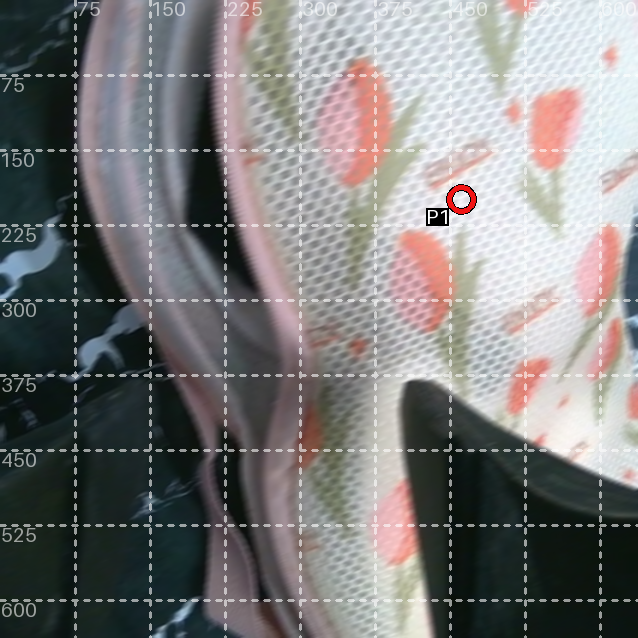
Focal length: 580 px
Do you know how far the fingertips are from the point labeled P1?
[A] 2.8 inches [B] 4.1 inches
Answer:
[A]
